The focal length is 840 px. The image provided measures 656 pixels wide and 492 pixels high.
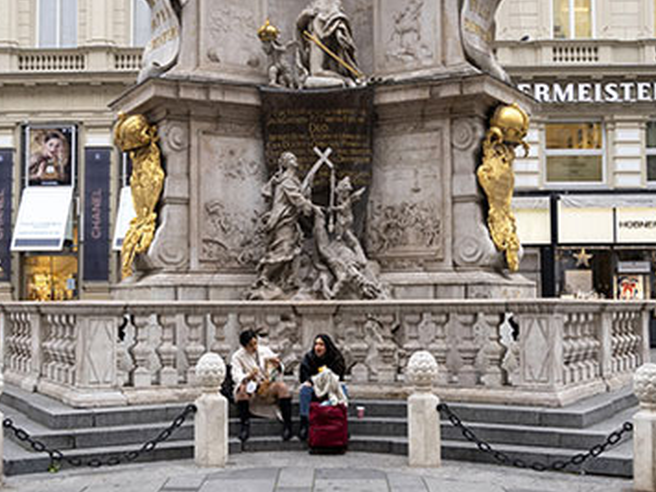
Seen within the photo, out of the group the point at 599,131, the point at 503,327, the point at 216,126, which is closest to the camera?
the point at 503,327

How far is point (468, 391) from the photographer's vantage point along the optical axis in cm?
1024

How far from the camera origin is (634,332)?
13102mm

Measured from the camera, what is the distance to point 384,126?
510 inches

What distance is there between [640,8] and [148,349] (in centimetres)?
2550

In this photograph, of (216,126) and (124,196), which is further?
(124,196)

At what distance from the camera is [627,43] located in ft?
97.4

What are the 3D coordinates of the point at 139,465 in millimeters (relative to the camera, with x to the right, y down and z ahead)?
(-2061, 2391, 9069)

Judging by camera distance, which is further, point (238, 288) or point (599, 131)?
point (599, 131)

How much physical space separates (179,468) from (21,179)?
24101 mm

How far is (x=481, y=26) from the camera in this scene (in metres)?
13.3

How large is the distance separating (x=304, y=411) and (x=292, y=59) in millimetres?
6115

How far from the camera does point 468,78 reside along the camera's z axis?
12.0m

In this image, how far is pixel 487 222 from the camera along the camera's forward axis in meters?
12.4

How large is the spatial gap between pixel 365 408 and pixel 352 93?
4806 millimetres

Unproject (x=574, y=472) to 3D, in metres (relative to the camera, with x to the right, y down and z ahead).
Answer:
(2.58, 2.38, 8.83)

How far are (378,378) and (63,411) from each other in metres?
3.86

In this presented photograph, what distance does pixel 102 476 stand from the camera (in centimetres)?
868

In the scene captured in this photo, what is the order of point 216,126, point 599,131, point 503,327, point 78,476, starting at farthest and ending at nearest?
point 599,131, point 216,126, point 503,327, point 78,476

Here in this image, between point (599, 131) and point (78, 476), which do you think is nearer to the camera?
point (78, 476)

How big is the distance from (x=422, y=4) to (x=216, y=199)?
436 cm

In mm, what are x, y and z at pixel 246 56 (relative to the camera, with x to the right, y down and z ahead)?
(-1297, -2989, 13267)

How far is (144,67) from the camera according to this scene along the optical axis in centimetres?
1373
